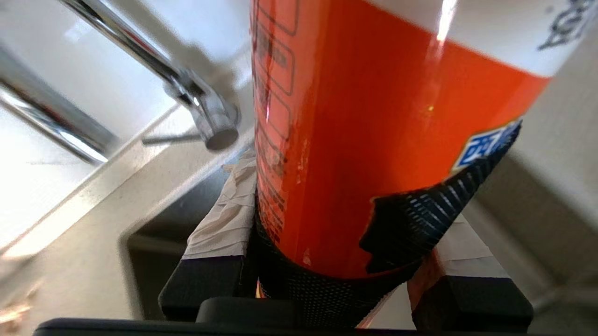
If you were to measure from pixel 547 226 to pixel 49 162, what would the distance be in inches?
24.91

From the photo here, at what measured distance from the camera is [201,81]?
394 mm

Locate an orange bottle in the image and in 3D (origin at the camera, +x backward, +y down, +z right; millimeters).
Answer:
(373, 116), at (-46, -8, 11)

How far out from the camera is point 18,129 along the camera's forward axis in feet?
1.243

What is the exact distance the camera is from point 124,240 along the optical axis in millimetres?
465

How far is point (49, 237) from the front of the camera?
1.677 ft

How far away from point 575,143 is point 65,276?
26.89 inches

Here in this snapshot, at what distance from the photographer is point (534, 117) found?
31.8cm

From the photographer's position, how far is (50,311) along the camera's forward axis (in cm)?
44.7

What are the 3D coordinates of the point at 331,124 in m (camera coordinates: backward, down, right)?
(-0.049, -0.008, 0.005)

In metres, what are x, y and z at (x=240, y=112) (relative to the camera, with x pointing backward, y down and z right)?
(-0.461, -0.091, -0.089)

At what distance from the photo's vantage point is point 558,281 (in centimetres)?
36.8

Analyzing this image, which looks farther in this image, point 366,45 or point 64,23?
point 64,23

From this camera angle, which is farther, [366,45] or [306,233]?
[306,233]

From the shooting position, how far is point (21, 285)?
496mm

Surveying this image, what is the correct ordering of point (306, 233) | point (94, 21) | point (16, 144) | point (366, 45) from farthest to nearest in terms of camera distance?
point (16, 144)
point (94, 21)
point (306, 233)
point (366, 45)

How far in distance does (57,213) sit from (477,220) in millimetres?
671

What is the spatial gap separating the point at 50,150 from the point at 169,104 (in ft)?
0.558
